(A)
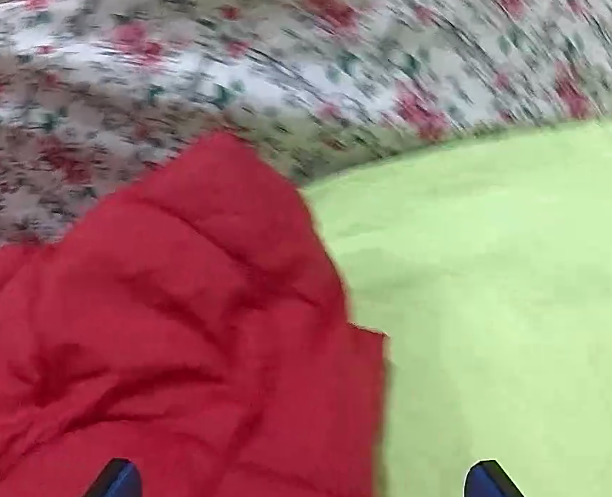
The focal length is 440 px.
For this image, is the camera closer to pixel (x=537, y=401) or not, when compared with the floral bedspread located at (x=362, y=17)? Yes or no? Yes.
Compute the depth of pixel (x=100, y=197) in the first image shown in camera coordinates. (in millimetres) 352
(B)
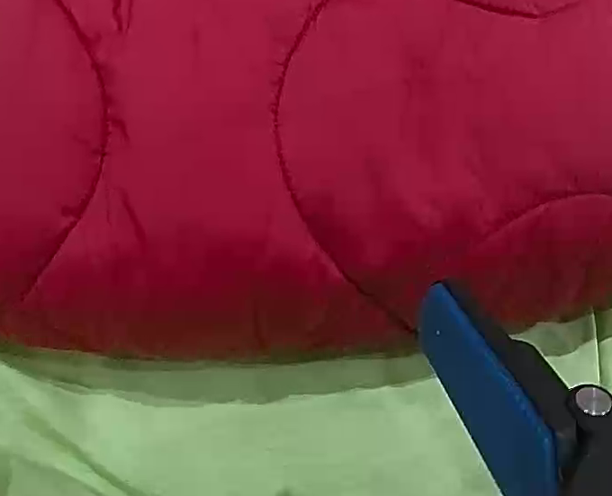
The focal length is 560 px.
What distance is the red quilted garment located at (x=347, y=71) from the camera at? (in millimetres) 181
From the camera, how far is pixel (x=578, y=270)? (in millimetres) 202
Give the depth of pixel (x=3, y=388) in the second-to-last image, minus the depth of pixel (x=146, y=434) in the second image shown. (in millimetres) -57
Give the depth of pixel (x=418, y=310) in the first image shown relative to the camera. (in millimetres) 235
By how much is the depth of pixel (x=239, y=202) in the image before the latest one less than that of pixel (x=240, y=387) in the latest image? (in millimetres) 38
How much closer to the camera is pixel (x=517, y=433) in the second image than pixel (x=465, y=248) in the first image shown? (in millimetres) 177
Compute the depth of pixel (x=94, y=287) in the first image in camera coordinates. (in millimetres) 170
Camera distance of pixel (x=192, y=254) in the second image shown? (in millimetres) 171
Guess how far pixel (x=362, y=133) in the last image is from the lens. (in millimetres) 176
